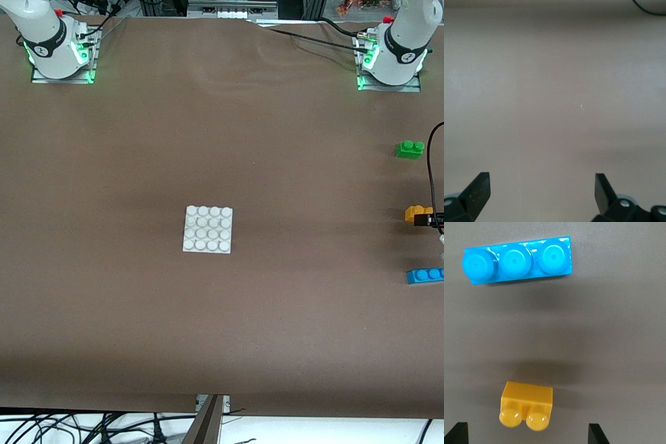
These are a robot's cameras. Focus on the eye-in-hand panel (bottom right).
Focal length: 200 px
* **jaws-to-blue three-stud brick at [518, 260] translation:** 10 millimeters to the left, 137 millimeters up, 18 millimeters forward
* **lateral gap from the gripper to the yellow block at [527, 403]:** 7 millimeters to the left
